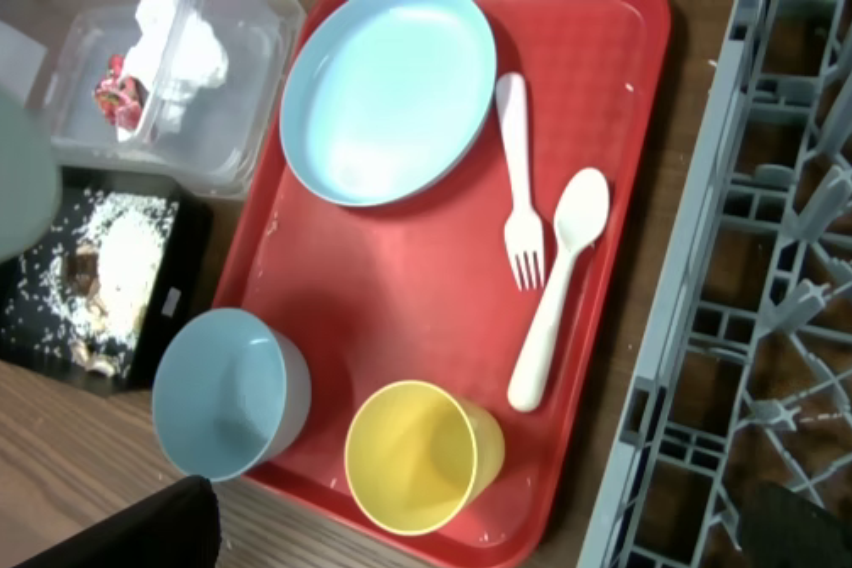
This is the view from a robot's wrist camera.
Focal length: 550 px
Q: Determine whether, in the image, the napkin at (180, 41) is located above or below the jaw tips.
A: Above
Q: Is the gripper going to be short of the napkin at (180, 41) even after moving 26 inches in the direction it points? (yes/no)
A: No
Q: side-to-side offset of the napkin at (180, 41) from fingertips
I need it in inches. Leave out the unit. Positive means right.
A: -8.6
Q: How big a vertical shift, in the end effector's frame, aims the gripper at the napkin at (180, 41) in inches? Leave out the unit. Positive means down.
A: -3.1
